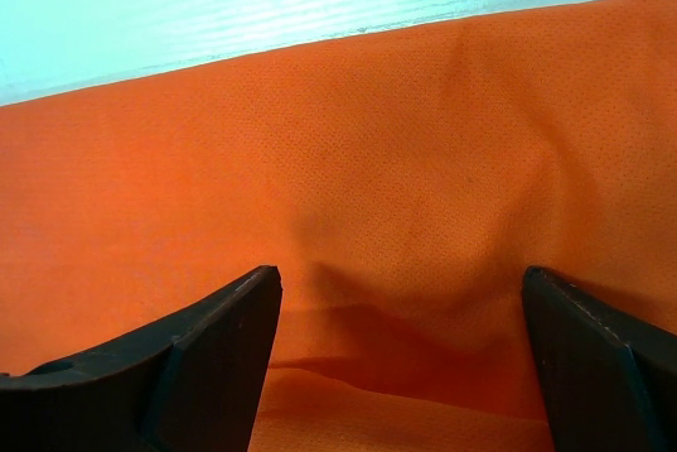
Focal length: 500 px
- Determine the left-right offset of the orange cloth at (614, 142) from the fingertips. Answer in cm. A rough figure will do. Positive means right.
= +6
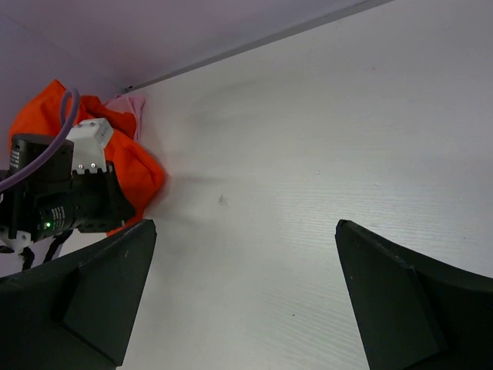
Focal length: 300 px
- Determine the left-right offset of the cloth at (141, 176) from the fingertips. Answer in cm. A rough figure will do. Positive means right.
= -17
